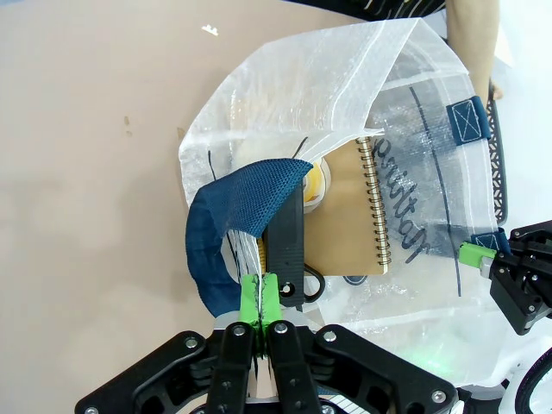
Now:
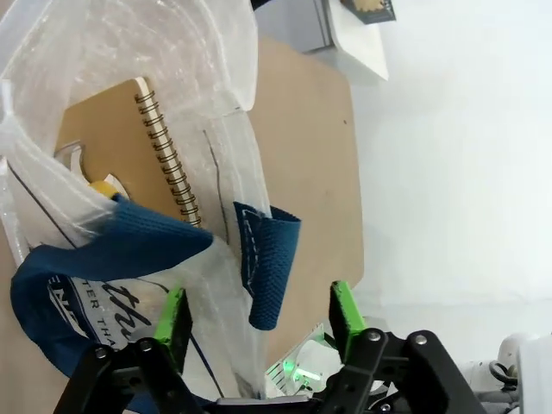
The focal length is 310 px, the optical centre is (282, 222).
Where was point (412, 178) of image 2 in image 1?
[546, 171]
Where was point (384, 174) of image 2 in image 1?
[519, 167]
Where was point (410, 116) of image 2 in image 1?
[539, 106]
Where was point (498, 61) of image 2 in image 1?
out of view
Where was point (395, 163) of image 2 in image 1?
[529, 155]
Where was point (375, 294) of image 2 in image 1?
hidden
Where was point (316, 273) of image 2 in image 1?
hidden
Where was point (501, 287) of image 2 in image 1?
out of view
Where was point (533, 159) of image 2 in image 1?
out of view
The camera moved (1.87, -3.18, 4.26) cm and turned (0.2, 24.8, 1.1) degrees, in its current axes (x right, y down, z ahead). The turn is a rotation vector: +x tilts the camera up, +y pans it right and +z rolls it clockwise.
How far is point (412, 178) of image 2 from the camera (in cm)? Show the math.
Match in image 1: (546, 171)
Lens distortion: too large to triangulate
Depth by eye ≈ 122.9 cm
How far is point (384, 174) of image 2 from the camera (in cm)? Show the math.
Match in image 1: (519, 167)
Lens distortion: too large to triangulate
Depth by eye ≈ 129.8 cm
